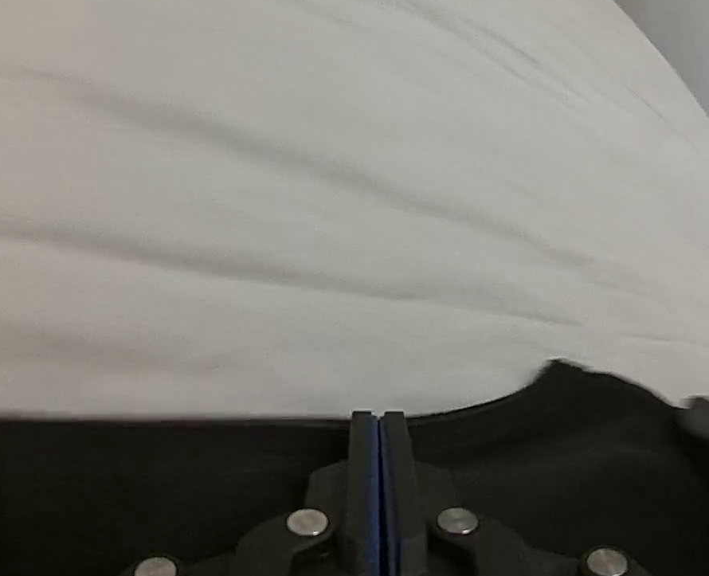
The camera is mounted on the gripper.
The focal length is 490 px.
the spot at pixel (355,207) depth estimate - 167 mm
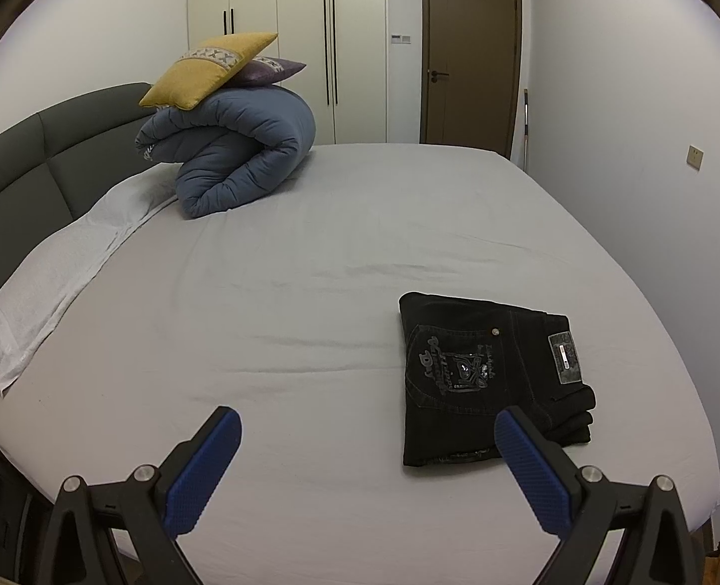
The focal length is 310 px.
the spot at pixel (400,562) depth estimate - 223 mm
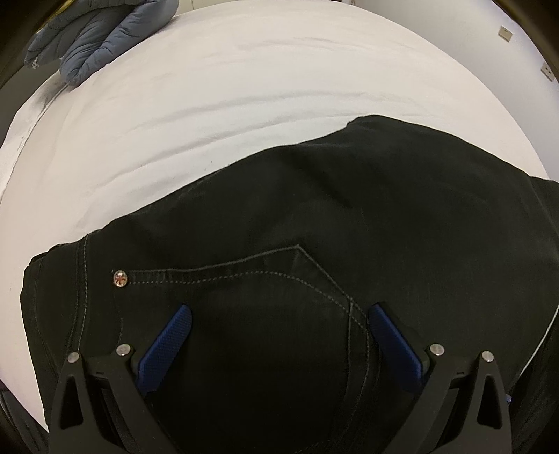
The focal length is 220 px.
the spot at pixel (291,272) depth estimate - 126 mm
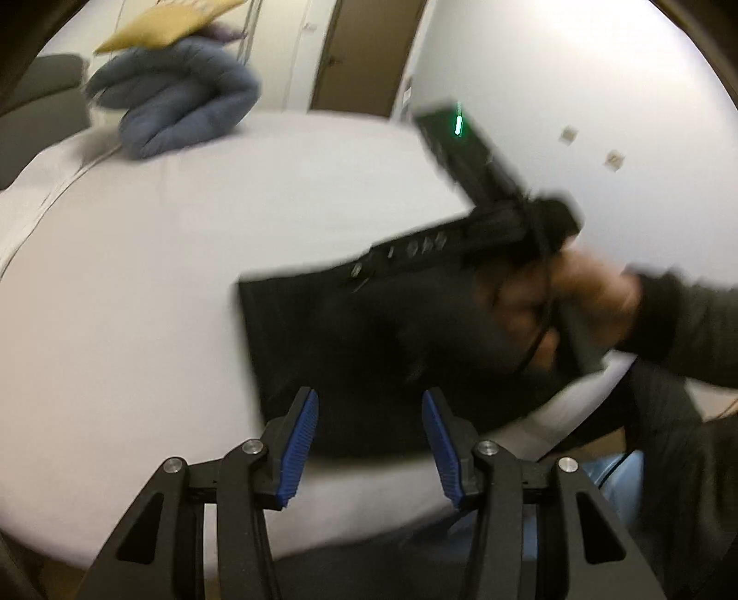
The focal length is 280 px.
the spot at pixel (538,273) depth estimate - 150 mm
